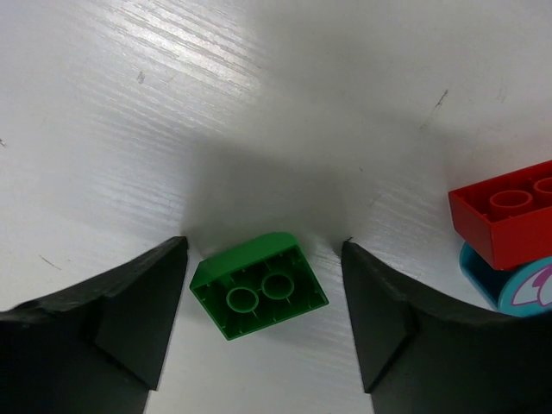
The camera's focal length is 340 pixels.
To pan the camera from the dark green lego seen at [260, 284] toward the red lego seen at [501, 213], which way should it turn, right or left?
Right
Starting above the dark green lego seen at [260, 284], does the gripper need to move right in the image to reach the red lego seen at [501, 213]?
Yes
